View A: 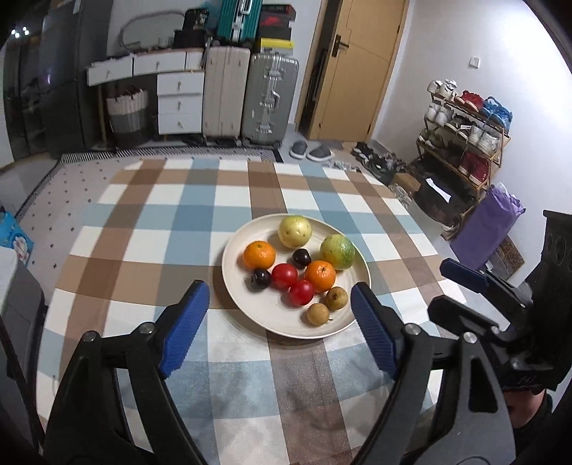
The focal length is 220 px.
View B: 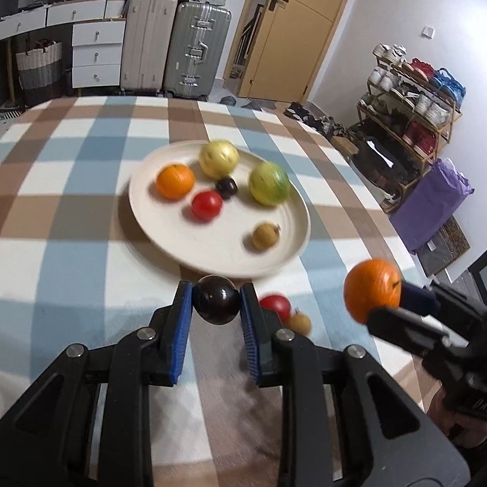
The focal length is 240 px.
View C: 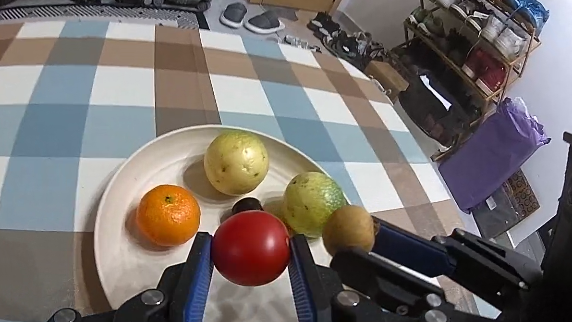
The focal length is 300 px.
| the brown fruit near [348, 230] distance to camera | 13 cm |
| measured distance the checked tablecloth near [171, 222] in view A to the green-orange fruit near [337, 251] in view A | 26 cm |
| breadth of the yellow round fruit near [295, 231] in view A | 5 cm |
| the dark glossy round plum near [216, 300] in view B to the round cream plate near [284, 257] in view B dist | 13 cm |
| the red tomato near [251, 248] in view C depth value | 11 cm |
